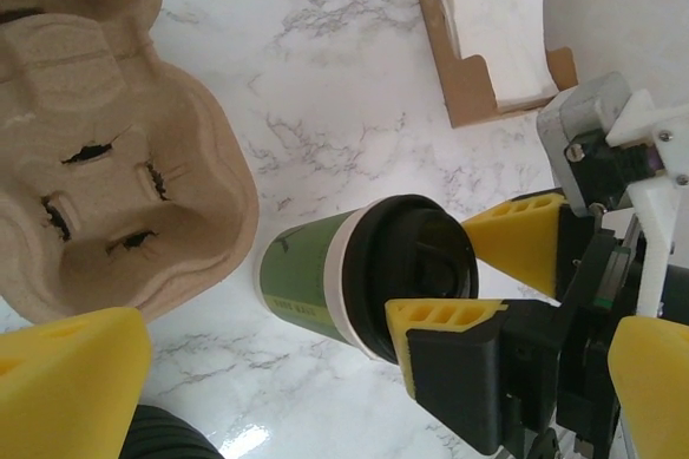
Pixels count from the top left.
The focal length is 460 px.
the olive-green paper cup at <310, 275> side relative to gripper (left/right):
left
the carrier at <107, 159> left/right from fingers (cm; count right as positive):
-13.1
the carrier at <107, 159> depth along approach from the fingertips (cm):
12.7
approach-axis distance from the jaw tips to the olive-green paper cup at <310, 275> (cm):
12.2
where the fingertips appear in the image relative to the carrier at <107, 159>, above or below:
below
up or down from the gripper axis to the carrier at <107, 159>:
down
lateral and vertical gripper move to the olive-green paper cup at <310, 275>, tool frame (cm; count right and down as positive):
[-3.7, 8.5]
